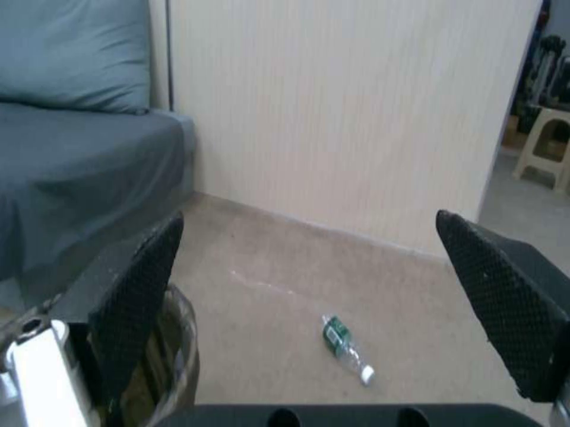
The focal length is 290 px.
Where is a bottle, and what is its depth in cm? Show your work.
Location: (337, 335)
Edges: (323, 315), (367, 385)
Size in pixels = sqrt((367 - 323)^2 + (385 - 315)^2) = 83 px
True size ≈ 20.2 cm
Distance from the camera = focal length * true size / size in pixels = 290 * 20.2 / 83 = 70.6 cm
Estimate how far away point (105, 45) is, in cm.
111.1
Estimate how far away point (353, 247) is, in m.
1.173
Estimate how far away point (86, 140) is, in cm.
85.4
